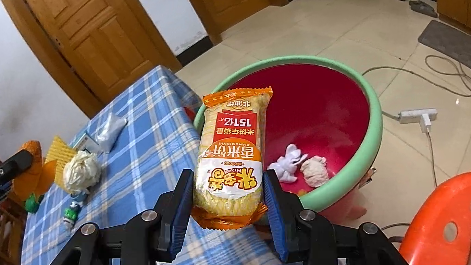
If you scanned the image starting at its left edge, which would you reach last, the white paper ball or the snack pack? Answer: the snack pack
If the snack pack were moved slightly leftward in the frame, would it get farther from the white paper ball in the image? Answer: no
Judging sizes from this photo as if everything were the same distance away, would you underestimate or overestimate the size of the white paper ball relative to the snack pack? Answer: underestimate
